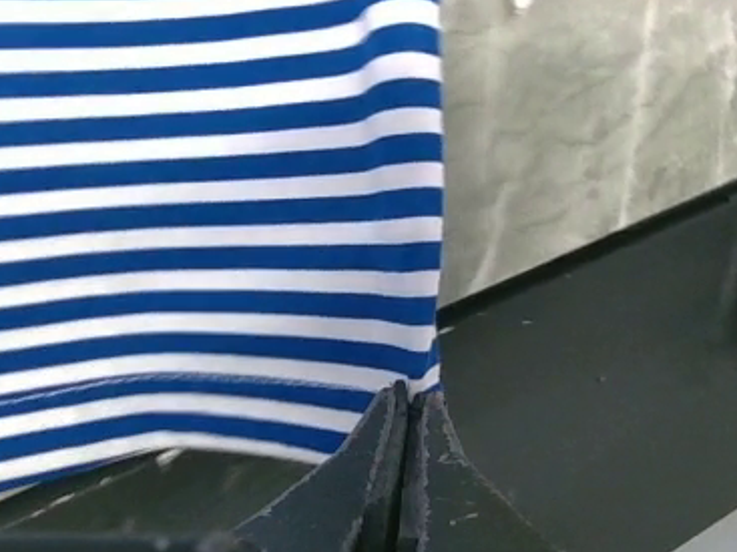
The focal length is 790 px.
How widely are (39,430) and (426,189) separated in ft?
0.35

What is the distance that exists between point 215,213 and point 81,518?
3.14 inches

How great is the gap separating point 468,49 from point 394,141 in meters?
0.04

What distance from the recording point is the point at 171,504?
19.9 cm

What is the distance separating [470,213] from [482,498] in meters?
0.13

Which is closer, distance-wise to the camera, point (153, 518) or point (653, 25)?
point (153, 518)

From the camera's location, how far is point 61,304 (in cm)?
18.2

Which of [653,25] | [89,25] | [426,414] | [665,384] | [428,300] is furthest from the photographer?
[665,384]

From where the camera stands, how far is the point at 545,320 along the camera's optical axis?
230mm

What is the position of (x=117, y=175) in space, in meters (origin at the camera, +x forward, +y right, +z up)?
(0.181, -0.055, 0.022)

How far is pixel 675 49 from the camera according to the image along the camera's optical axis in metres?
0.23

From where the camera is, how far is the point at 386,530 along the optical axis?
82mm

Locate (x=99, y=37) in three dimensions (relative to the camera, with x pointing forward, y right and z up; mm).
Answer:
(175, -57, 51)

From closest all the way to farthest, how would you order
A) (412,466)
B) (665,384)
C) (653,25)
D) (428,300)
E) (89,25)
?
(412,466), (89,25), (428,300), (653,25), (665,384)

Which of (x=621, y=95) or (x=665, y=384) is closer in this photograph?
(x=621, y=95)

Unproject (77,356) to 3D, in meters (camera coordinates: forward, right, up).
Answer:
(0.184, -0.066, -0.018)

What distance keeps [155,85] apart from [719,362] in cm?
19.9

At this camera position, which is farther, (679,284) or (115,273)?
(679,284)

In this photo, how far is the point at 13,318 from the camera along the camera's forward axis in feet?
0.59

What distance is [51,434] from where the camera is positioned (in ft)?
0.60

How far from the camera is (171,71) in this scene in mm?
181

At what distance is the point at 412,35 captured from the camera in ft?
0.61

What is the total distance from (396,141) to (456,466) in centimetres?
10.6
